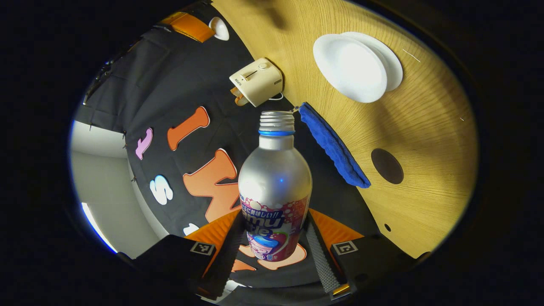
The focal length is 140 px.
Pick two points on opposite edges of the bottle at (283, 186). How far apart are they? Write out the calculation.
Actual span ≈ 5.7 cm
Endpoints: (238, 186), (312, 186)
Span in pixels = 312 − 238 = 74 px
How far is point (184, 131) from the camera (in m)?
0.593
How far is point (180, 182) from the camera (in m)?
0.565
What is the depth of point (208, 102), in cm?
58.1
